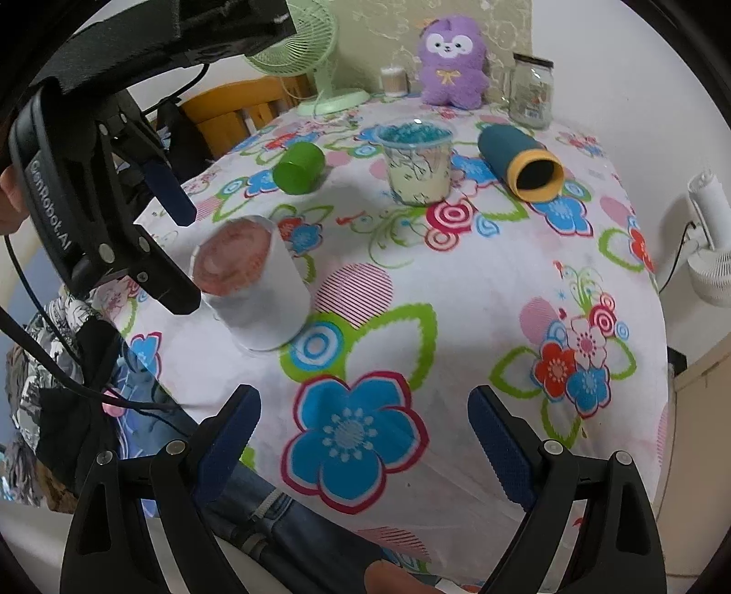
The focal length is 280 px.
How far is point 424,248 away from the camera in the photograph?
22.8 cm

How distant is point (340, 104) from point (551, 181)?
1.542 ft

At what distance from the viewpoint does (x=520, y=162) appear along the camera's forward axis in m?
0.21

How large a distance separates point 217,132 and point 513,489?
119.8 centimetres

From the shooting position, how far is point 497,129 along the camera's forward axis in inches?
9.78

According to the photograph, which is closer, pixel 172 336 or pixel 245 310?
pixel 245 310

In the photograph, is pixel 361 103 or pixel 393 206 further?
pixel 361 103

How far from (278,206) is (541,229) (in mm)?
284

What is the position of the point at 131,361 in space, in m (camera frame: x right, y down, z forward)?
(-0.593, 0.126, 0.530)

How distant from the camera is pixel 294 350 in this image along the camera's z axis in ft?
0.64

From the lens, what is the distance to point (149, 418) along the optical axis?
0.48 meters

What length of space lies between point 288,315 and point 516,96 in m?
0.51

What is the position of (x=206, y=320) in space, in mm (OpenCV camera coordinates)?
(-142, 8, 226)

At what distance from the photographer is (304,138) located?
1.368 ft

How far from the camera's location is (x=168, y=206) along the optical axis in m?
0.15

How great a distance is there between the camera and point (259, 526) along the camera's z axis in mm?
246

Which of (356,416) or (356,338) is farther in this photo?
(356,338)

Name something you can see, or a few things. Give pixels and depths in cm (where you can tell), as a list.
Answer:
- glass jar [531, 92]
- green cup [299, 168]: 27.2 cm
